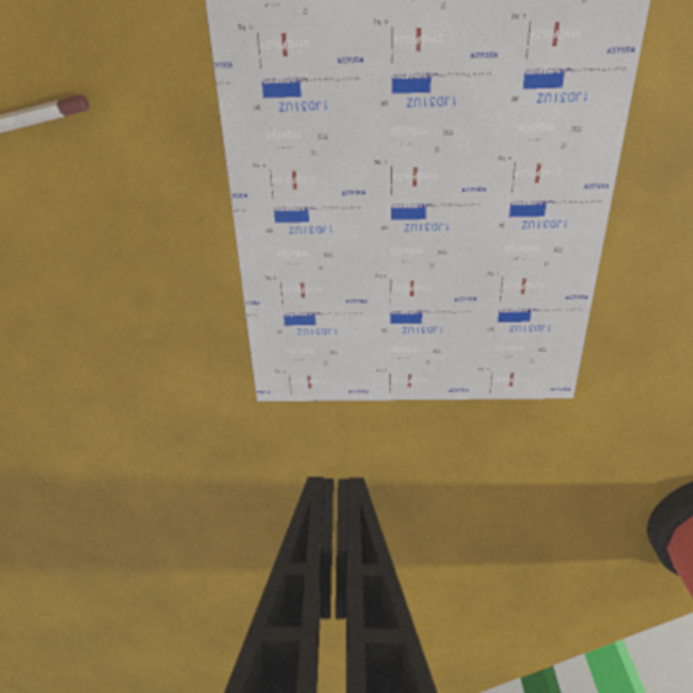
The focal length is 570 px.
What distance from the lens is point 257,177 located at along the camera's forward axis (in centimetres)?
31.1

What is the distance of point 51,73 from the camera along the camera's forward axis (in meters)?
0.288

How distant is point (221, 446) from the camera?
40.5cm

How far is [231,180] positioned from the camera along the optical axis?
312mm

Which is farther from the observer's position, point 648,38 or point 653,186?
point 653,186

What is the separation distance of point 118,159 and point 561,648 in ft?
1.720

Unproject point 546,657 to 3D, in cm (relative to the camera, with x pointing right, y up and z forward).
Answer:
(17.9, -27.8, 51.4)

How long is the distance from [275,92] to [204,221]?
0.268ft

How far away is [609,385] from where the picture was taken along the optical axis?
372 mm

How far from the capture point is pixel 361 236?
0.326 m

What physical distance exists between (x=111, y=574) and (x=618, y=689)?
52.91 inches

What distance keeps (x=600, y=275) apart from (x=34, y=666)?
603 millimetres

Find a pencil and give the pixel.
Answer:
[10, 121]

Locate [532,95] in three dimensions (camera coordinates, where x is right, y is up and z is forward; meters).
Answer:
(0.094, 0.127, 0.288)

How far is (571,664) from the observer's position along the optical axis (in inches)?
69.35

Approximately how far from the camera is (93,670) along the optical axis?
0.543 meters
